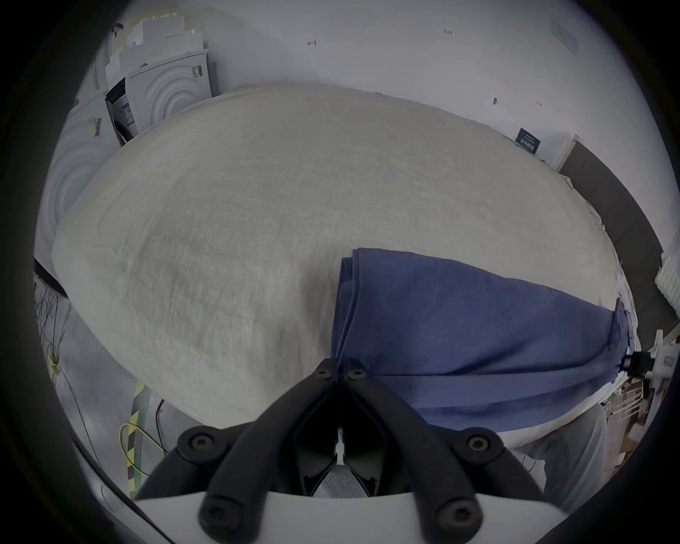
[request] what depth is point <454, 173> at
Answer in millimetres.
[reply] Approximately 262 mm.
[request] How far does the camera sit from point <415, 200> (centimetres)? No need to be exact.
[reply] Its depth is about 21 cm.
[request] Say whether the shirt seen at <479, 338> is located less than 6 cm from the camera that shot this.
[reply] No
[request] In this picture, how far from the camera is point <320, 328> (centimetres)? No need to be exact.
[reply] Depth: 13 cm.
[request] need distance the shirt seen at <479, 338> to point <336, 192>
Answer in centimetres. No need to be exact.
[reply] Approximately 20 cm.
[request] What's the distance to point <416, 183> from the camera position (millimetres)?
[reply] Roughly 229 mm from the viewpoint.
